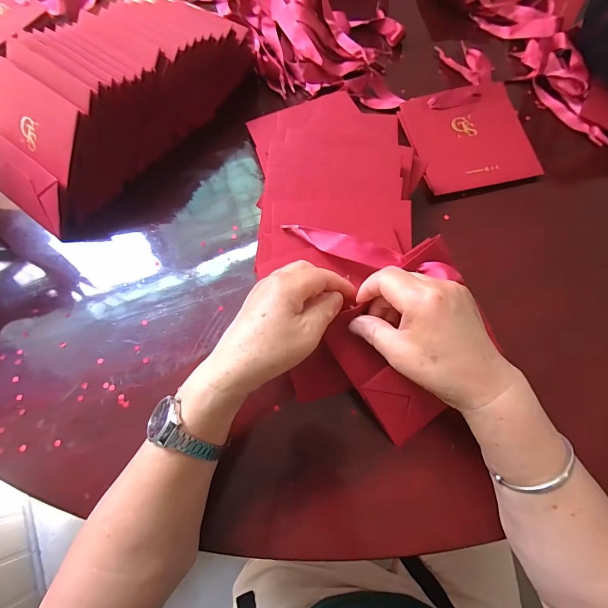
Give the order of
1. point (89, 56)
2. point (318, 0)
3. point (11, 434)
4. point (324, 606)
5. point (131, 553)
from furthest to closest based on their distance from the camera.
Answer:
point (318, 0) > point (324, 606) > point (89, 56) > point (11, 434) > point (131, 553)

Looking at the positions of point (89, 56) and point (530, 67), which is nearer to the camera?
point (89, 56)

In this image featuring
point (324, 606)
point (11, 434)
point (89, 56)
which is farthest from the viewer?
point (324, 606)

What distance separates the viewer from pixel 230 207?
57.1 centimetres

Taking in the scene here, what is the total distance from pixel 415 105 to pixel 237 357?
407 mm

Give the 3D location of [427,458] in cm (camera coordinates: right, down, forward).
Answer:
(11.3, 14.1, 30.0)

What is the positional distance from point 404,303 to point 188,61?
37.6 centimetres

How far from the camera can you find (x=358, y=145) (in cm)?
36.0

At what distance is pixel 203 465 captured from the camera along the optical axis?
0.794 ft

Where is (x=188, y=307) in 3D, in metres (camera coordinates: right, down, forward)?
(-0.120, 0.005, 0.352)

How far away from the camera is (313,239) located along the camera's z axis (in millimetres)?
322

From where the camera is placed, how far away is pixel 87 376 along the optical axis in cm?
32.0

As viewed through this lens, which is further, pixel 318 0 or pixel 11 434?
pixel 318 0

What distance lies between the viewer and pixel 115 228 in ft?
1.432

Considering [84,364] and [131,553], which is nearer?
[131,553]

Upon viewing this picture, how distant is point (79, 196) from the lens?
1.215 ft

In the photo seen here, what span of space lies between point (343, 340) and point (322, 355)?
32mm

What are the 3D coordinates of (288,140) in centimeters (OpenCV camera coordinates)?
(-1.6, -17.6, 36.9)

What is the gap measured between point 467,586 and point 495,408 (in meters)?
0.405

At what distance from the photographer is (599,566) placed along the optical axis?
0.209 metres

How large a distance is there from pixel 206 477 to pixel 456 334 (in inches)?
8.15

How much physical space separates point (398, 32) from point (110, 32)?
0.387 metres

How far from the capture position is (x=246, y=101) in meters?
0.505
